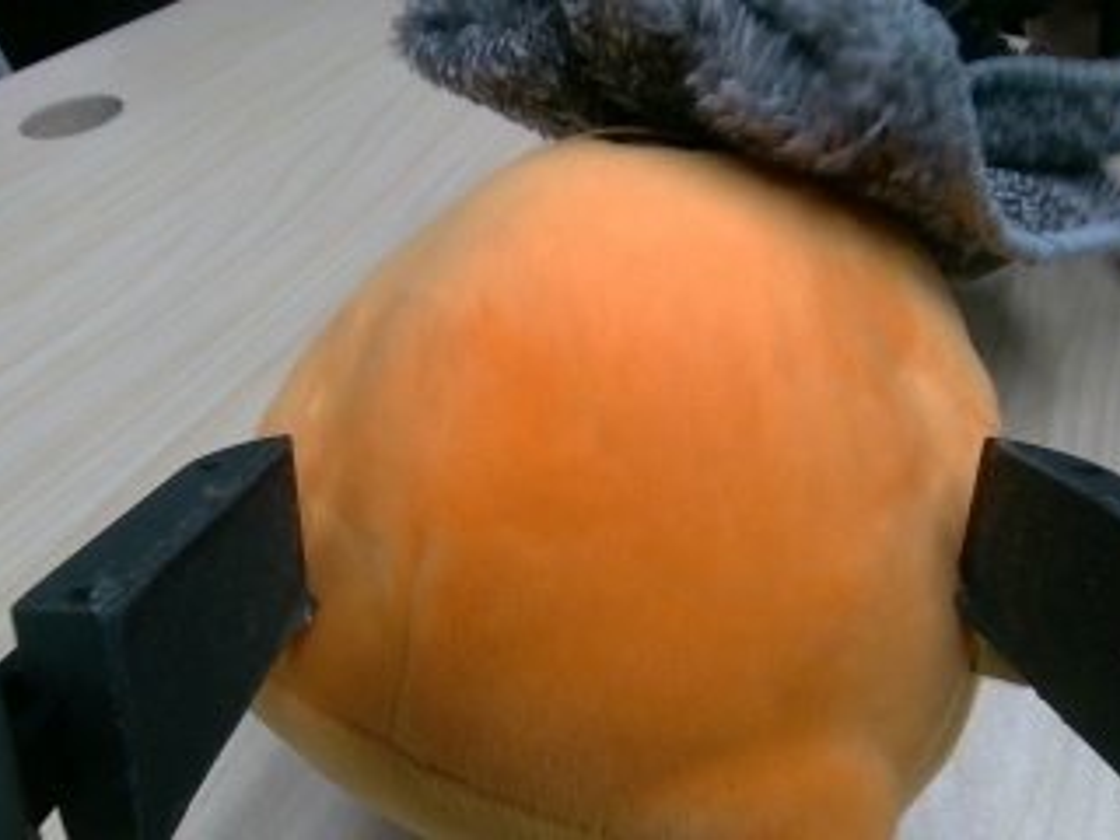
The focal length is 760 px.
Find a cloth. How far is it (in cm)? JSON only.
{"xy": [799, 89], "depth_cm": 11.1}
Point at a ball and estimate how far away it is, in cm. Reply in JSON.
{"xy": [645, 474], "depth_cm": 8.2}
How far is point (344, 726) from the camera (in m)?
0.090
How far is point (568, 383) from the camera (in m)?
0.083
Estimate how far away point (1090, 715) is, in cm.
7.3
